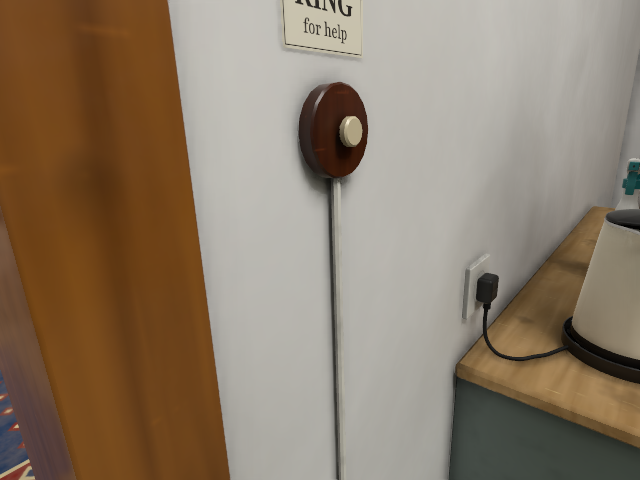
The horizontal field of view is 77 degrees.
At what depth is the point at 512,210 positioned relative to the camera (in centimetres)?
73.0

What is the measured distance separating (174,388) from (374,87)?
0.907 ft

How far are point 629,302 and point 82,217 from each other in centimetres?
66.1

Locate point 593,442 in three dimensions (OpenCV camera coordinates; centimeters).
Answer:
(35.9, 26.6, 52.5)

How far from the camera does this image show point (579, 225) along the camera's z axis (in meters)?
1.31

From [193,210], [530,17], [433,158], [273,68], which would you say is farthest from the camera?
[530,17]

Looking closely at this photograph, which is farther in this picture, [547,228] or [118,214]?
[547,228]

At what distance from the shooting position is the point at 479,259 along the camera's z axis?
62.1cm

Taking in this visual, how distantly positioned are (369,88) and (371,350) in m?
0.26

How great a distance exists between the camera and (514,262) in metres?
0.81

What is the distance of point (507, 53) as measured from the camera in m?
0.57

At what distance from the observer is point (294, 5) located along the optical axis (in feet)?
0.85

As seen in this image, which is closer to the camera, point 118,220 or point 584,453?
point 118,220

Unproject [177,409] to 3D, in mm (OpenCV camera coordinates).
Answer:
(-81, 96, 226)

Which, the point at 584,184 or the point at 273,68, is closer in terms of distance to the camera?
the point at 273,68

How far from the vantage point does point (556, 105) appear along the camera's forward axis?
0.85 m

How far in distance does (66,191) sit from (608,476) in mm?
685

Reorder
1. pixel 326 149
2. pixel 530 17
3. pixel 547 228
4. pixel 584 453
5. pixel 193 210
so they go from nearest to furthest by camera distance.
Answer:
pixel 193 210
pixel 326 149
pixel 584 453
pixel 530 17
pixel 547 228

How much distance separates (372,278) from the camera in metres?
0.39

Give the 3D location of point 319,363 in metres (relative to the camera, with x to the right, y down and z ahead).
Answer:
(0.000, 0.108, 0.349)

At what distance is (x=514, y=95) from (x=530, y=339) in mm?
402

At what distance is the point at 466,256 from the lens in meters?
0.59

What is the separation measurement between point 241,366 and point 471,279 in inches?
16.62
